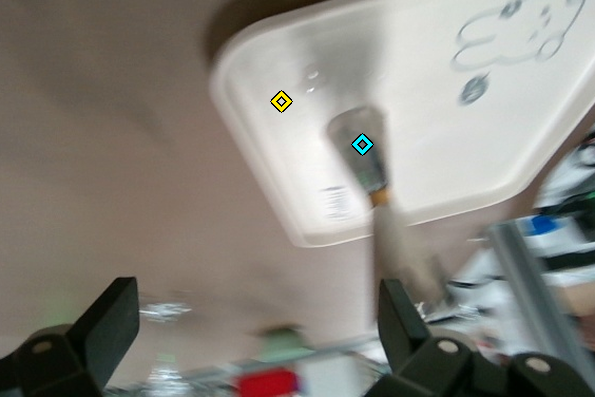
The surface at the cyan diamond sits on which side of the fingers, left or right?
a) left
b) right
b) right
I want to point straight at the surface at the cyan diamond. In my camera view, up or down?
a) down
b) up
b) up
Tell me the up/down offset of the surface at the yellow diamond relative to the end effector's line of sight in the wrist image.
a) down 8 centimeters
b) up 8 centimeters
b) up 8 centimeters
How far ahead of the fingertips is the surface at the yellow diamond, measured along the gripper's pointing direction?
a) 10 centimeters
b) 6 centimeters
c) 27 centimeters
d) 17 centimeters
b) 6 centimeters
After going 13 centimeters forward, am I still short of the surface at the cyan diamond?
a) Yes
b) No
b) No
